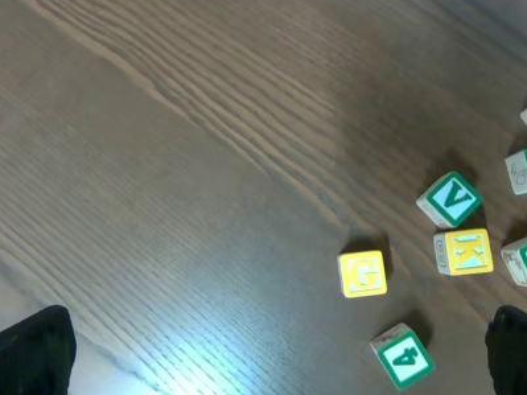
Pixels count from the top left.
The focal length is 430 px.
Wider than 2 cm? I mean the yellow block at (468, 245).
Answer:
Yep
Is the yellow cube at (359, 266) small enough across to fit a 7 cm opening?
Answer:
Yep
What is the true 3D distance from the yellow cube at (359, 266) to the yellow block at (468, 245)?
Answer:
7.8 cm
